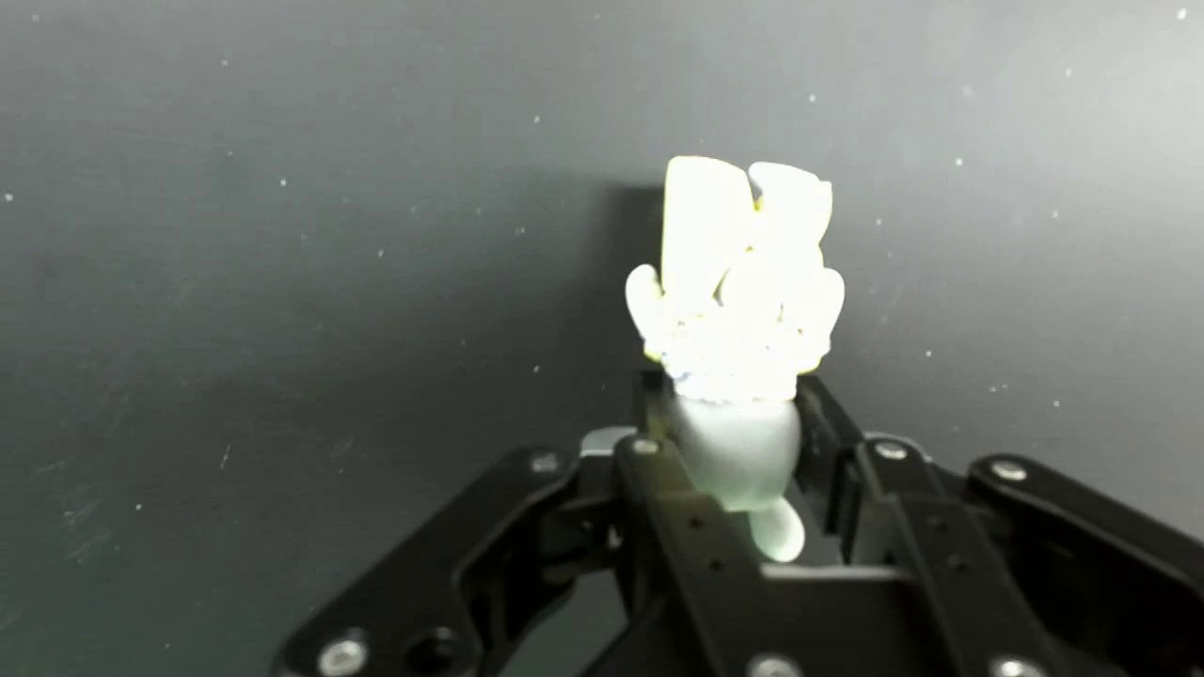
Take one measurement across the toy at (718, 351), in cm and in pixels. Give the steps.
Actual size ≈ 4.1 cm
Opposite edges: (643, 339), (815, 368)
Apparent size = sqrt((815 - 643)^2 + (368 - 339)^2) = 174 px
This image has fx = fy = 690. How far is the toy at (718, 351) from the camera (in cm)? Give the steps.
Distance from the camera = focal length * actual size / apparent size = 690 * 4.1 / 174 = 16.3 cm
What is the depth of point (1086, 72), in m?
0.19
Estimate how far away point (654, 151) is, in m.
0.18
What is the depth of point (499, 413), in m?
0.20
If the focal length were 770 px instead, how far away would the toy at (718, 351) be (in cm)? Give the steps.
Distance from the camera = focal length * actual size / apparent size = 770 * 4.1 / 174 = 18.1 cm
